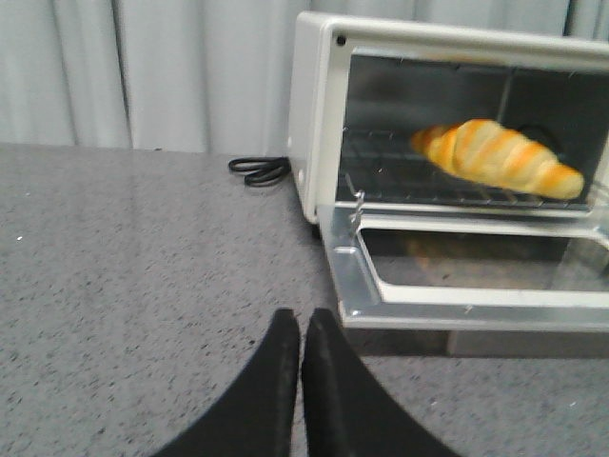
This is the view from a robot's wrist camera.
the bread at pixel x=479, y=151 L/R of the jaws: right
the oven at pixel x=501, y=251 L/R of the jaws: right
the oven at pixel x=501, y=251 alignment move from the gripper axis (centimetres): 19.6 right, 12.7 down
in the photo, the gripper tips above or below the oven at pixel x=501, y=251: below
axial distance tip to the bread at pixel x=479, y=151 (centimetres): 30.1
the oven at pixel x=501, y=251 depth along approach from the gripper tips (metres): 0.315
